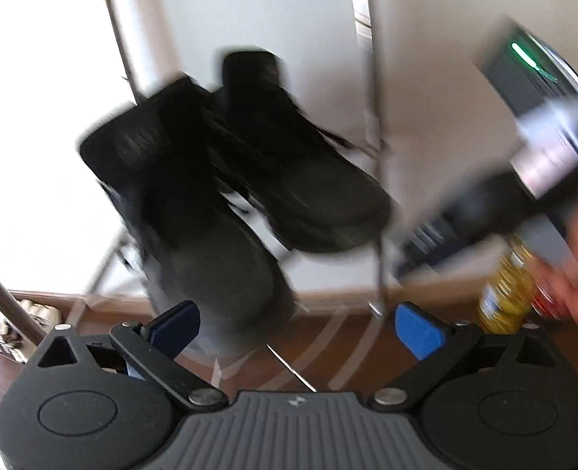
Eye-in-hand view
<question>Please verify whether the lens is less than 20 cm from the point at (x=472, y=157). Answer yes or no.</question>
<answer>No.</answer>
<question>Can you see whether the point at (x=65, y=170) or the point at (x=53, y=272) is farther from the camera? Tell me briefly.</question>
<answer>The point at (x=53, y=272).</answer>
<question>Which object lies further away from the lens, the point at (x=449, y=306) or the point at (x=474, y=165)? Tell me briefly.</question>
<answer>Probably the point at (x=449, y=306).</answer>
